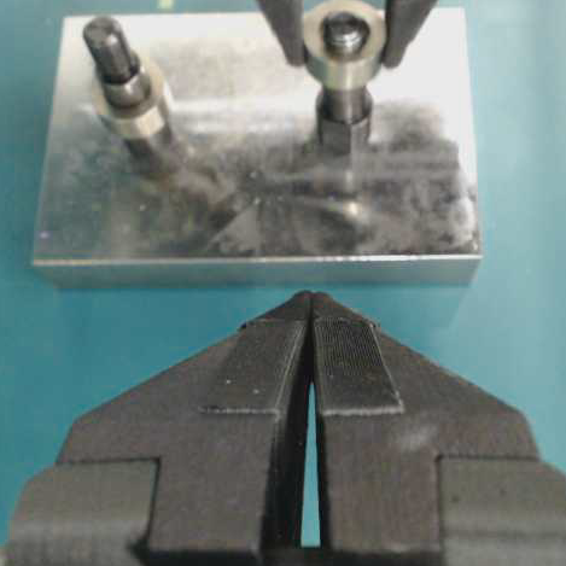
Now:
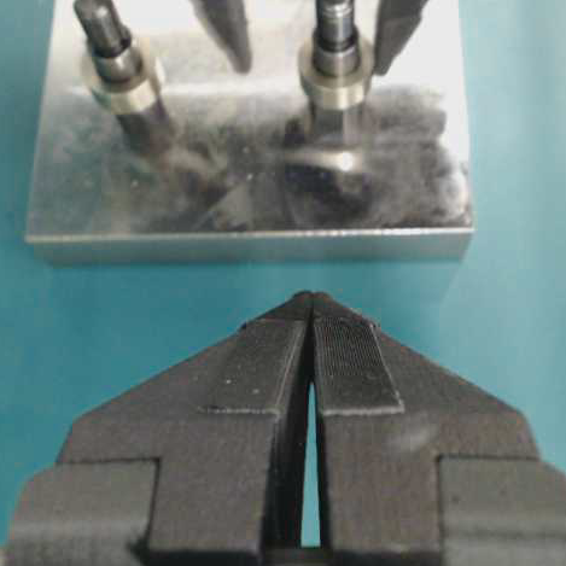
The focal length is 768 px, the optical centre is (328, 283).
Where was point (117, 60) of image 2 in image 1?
[126, 87]
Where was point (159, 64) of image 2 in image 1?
[167, 89]
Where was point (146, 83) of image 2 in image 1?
[154, 109]
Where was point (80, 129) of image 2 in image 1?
[88, 153]
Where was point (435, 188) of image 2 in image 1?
[442, 215]
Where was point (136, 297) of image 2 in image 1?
[143, 320]
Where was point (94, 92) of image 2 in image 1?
[102, 117]
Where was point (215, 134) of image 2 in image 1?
[222, 158]
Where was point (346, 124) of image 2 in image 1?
[354, 149]
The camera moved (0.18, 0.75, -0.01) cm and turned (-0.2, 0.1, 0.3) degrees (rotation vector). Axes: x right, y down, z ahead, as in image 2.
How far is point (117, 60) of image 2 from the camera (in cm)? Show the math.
In image 1: (126, 87)
Lens distortion: small
With the camera's turn undone = (126, 87) rotated by (0.2, -0.1, -0.3) degrees = (123, 85)
Disparity in y = 85 - 60 = 25 px
Pixels from centre = 85 - 283 = -198 px
Depth = (focal length × move down - pixels from centre × move ahead) / disparity = (768 × 0.75 - (-198) × (-0.01)) / 25 = (576 - 1.98) / 25 = 574.02 / 25 = 23.0 cm
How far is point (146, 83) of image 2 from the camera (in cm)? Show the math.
In image 1: (154, 109)
Lens distortion: small
With the camera's turn undone = (154, 109) rotated by (0.2, -0.1, -0.3) degrees = (152, 107)
Disparity in y = 107 - 83 = 24 px
Pixels from centre = 107 - 283 = -176 px
Depth = (focal length × move down - pixels from centre × move ahead) / disparity = (768 × 0.75 - (-176) × (-0.01)) / 24 = (576 - 1.76) / 24 = 574.24 / 24 = 23.9 cm
